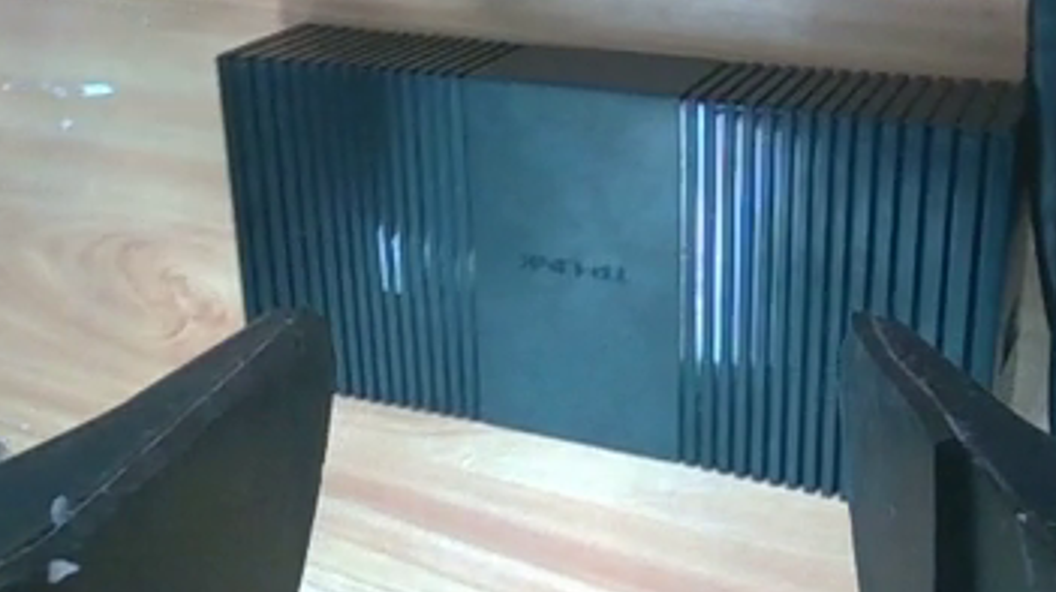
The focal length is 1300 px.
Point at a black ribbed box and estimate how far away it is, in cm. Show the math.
Location: (591, 232)
Opposite edges: (597, 442), (629, 56)
Apparent size = √((629 − 597)² + (442 − 56)²) = 387 px
Physical size ≈ 6.7 cm
Depth = focal length × physical size ÷ apparent size = 1300 × 6.7 ÷ 387 = 22.5 cm
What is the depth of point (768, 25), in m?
0.22
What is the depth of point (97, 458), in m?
0.10
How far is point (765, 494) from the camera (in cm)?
24.6
